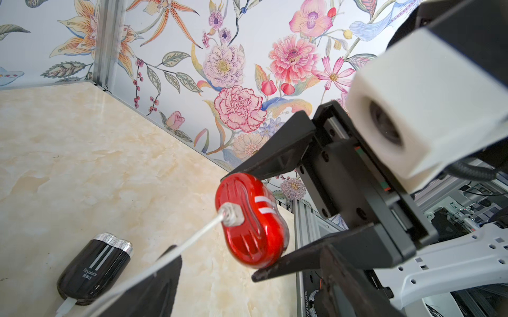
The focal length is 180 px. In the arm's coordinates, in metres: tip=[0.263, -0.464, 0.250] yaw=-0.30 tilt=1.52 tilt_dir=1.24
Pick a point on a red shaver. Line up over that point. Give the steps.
Red shaver: at (258, 240)
Spot straight below the gripper: (251, 255)
Error right in the image ≈ -0.003 m
Error up in the image ≈ 0.001 m
Image right, in the arm's axes = (cos(yaw), sin(yaw)) = (cos(-0.30), sin(-0.30)) = (0.955, -0.296)
Image up, in the arm's axes = (-sin(yaw), cos(yaw)) = (0.296, 0.955)
Move = error right × image right + error up × image up = -0.003 × (0.955, -0.296) + 0.001 × (0.296, 0.955) = (-0.003, 0.002) m
Target = tip + move = (0.263, -0.464) + (-0.003, 0.002) = (0.260, -0.462) m
Length of the move = √((-0.003)² + 0.002²) = 0.004 m
Lined up before the move (within 0.02 m)? 0.004 < 0.02, so yes
